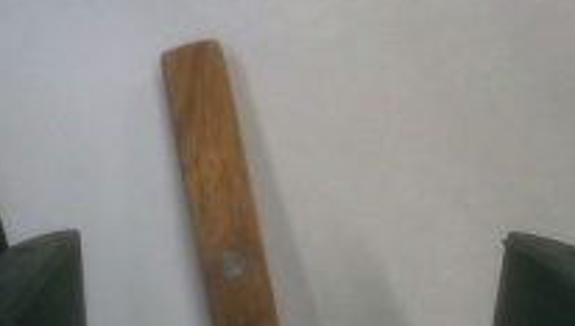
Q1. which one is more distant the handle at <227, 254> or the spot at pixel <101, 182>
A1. The spot at pixel <101, 182>.

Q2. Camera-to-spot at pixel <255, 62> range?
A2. 163 millimetres.

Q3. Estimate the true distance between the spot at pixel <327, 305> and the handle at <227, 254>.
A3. 28 millimetres.

